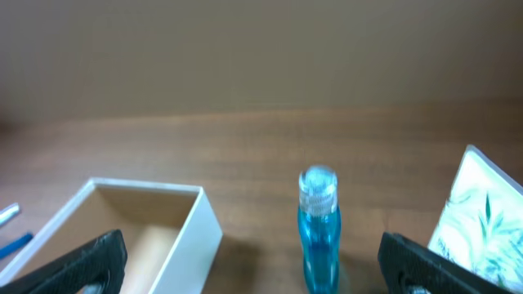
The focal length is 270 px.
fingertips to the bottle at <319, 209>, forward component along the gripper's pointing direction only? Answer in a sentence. To be level with the bottle at <319, 209>, the gripper must still advance 10 centimeters.
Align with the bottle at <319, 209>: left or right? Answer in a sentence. For alignment with the bottle at <319, 209>, the direction of travel is right.
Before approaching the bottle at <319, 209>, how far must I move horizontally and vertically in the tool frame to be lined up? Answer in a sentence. The in-plane displacement from the gripper axis to the bottle at <319, 209> amounts to 5 centimeters right and 6 centimeters down.
